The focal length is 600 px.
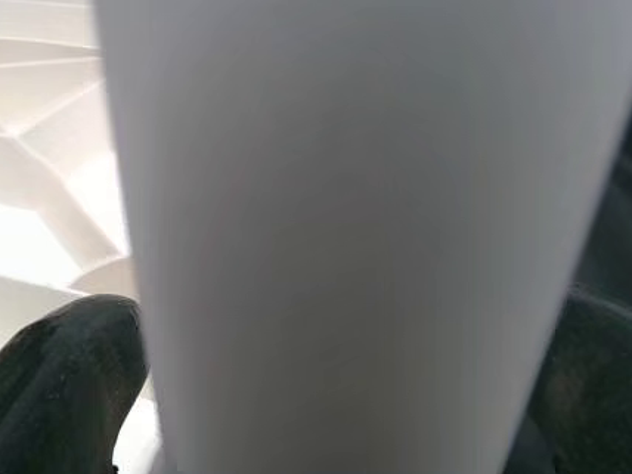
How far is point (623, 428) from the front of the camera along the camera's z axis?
0.235 feet

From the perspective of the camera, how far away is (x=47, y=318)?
0.249 ft

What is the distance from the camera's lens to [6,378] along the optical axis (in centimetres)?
6.4

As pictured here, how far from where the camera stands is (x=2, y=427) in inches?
2.31

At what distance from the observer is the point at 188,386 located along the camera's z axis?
7.3cm

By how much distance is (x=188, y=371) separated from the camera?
0.072 metres

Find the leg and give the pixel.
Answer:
[361, 198]

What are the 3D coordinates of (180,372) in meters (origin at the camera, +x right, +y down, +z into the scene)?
(-0.017, 0.017, 0.073)

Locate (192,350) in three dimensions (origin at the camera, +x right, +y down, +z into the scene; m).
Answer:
(-0.015, 0.014, 0.070)

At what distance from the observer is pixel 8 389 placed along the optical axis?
62mm

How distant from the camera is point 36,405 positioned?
0.204 ft
